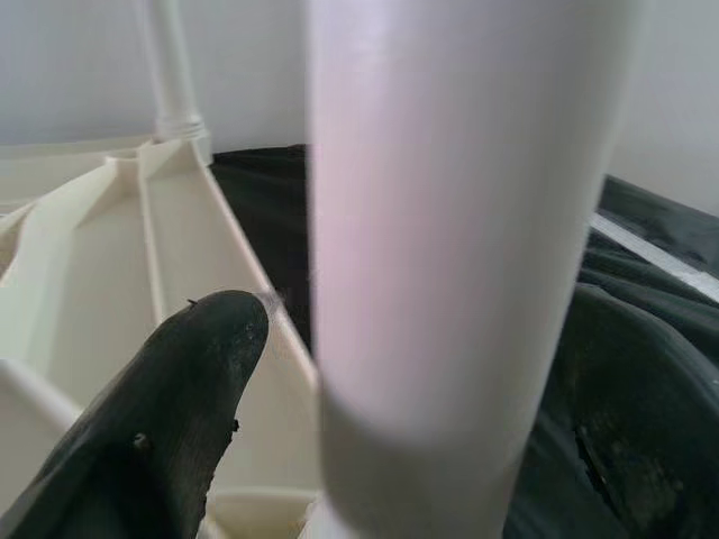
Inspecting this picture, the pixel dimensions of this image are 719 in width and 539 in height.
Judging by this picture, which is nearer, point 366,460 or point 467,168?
point 467,168

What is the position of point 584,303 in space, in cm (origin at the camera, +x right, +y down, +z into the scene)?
(3.9, 0.7, 7.7)

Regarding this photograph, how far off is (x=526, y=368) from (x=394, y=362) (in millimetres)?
20

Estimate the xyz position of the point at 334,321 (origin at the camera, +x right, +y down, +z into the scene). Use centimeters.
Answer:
(-0.4, 0.9, 7.4)

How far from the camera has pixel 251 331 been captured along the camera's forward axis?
0.088 m

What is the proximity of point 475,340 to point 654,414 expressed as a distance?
29 mm

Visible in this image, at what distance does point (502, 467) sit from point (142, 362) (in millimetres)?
62

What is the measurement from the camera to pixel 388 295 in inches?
2.48

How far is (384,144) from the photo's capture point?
0.056m

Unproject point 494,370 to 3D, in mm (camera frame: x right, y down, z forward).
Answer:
(19, 15, 63)

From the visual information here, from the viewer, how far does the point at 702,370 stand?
63mm

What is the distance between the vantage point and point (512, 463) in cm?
8.2

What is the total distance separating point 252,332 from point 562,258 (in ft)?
0.188

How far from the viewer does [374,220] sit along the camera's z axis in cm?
6.1

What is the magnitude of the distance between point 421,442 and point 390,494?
0.014m

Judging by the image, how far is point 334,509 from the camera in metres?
0.093

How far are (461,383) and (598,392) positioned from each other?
1.04 inches

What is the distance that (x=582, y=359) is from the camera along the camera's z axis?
0.076 m

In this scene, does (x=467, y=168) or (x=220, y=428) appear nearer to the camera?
(x=467, y=168)

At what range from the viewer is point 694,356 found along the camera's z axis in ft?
0.214
